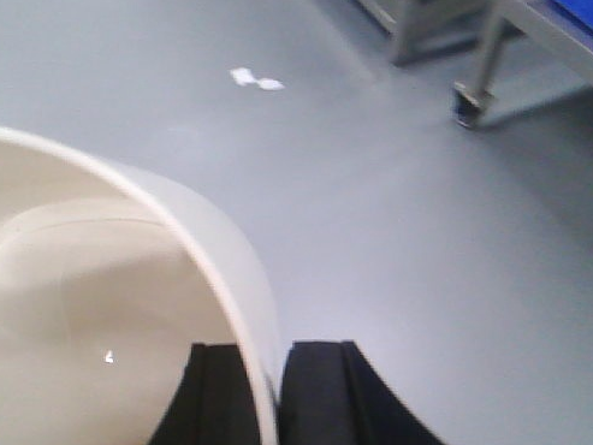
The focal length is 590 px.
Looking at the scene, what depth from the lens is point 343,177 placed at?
1.469 metres

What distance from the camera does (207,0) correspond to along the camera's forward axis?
6.452 ft

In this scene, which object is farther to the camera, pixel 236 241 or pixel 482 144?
pixel 482 144

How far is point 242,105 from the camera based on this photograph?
1.634 metres

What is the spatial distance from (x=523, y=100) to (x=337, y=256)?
75.9cm

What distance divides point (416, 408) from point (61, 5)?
5.475ft

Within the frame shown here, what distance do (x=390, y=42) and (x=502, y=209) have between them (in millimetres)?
700

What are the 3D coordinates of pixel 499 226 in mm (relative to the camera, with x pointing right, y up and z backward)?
(462, -10, -1381)

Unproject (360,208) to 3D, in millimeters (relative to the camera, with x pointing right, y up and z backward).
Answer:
(150, 33, -1406)

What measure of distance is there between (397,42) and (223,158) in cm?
65.9

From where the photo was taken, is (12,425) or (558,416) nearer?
(12,425)

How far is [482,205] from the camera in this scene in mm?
1424

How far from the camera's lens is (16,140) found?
0.147 metres

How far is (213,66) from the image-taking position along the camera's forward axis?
1739 millimetres

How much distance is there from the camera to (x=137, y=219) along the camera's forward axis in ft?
0.670

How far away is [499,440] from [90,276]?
40.81 inches

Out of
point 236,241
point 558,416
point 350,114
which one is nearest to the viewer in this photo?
point 236,241

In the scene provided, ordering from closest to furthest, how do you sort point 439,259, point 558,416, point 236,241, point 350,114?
point 236,241 < point 558,416 < point 439,259 < point 350,114

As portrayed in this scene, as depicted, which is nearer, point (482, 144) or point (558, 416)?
point (558, 416)

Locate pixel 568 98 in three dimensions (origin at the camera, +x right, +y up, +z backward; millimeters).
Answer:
(745, 342, -1680)

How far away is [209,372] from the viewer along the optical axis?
0.109 m

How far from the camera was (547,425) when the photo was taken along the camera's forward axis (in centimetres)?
109.3

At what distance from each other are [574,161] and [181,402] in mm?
1594
